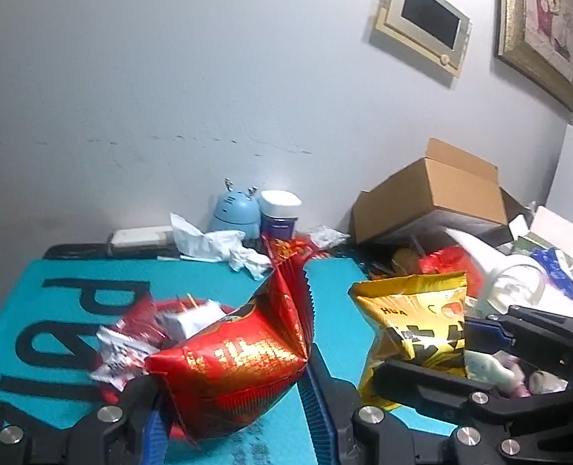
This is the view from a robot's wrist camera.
Q: If I'm looking through this camera, how far away is the yellow bag?
A: 141 millimeters
Q: What's the distance from my viewpoint to the white-lidded jar?
A: 601 millimeters
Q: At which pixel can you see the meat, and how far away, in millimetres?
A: I can't spot any meat.
Q: open cardboard box visible? Reply YES or NO.
A: YES
